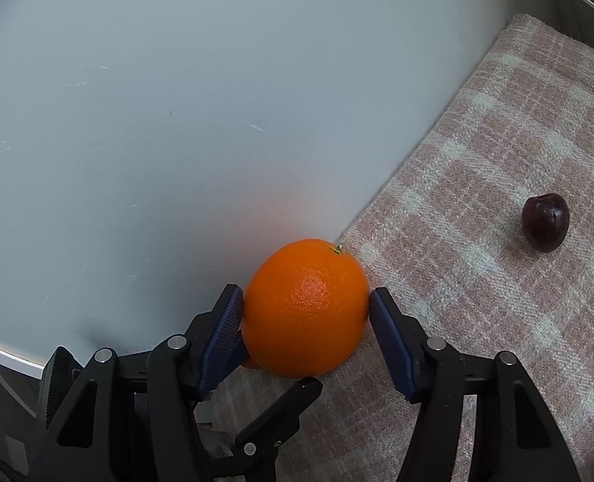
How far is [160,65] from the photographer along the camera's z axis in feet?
0.397

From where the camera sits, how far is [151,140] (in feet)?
0.508

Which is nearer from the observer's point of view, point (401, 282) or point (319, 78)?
point (319, 78)

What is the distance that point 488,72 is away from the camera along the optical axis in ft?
0.553

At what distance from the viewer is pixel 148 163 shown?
0.542ft

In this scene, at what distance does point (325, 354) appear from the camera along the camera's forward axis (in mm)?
111

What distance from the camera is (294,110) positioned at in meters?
0.177

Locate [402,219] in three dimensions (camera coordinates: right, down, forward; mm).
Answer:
(99, -20, 234)

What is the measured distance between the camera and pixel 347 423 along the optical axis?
21.0 cm

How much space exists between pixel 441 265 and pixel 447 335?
59 mm

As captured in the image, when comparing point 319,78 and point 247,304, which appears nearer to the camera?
point 247,304

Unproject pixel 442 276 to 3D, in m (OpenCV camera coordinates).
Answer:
(0.119, 0.030, 0.191)

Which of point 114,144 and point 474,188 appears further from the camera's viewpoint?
point 474,188

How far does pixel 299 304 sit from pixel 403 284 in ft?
0.471

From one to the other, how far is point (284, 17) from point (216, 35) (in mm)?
46

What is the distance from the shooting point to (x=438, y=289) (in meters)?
0.192

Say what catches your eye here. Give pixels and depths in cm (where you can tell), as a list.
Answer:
- pink-and-cream checked woven cloth [492,296]: 15.3 cm
- small dark purple-brown round fruit [544,222]

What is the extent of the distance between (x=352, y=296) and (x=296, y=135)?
0.134 m
